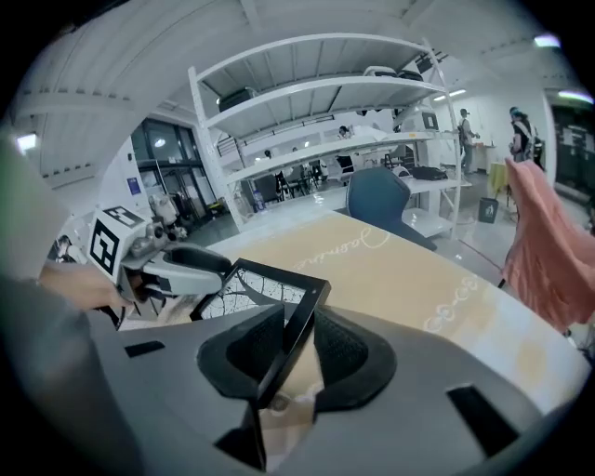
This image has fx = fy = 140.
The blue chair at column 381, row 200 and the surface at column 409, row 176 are 0.98 metres apart.
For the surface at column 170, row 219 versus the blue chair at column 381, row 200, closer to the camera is the blue chair at column 381, row 200.
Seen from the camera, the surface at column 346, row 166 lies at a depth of 2.27 metres.
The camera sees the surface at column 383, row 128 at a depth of 2.84 metres.
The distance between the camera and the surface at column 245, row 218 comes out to 1.08 metres.
